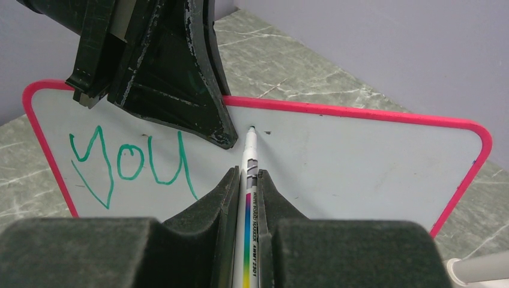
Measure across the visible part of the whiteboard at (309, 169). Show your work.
Actual span ≈ 34.7 cm
Edges: (41, 146), (468, 184)
Apparent span = √((468 - 41)² + (184 - 146)²) = 429 px
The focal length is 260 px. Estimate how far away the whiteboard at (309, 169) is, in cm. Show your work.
Distance from the camera = focal length × actual span / apparent span = 260 × 34.7 / 429 = 21.0 cm
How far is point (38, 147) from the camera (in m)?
0.464
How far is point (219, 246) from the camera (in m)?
0.071
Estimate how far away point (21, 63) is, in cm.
48.2
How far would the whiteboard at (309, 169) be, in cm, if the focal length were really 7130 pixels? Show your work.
Distance from the camera = focal length × actual span / apparent span = 7130 × 34.7 / 429 = 576.7 cm
